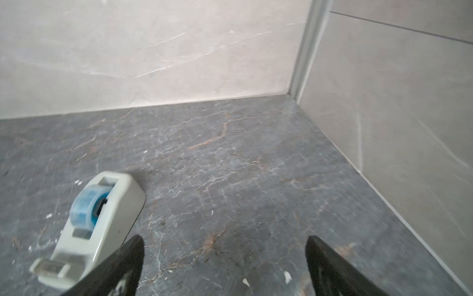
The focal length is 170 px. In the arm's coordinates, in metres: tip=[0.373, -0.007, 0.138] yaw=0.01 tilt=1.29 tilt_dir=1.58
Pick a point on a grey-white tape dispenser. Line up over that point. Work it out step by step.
Grey-white tape dispenser: pixel (94, 225)
Going straight down, the gripper lands at: (225, 289)
Gap right in the image ≈ -0.145 m
Gap up in the image ≈ 0.046 m
Image right, in the arm's axes = (cos(yaw), sin(yaw)) = (cos(0.01), sin(0.01)) = (1.000, 0.010)
Image up, in the arm's axes = (-sin(yaw), cos(yaw)) = (-0.010, 1.000)
Move = gap right × image right + gap up × image up = -0.145 × (1.000, 0.010) + 0.046 × (-0.010, 1.000) = (-0.145, 0.045) m
Target = tip + move = (0.373, -0.007) + (-0.145, 0.045) = (0.228, 0.038) m
Distance to move = √((-0.145)² + 0.045²) = 0.152 m
Lined up already (within 0.02 m)? 0.152 ≥ 0.02, so no
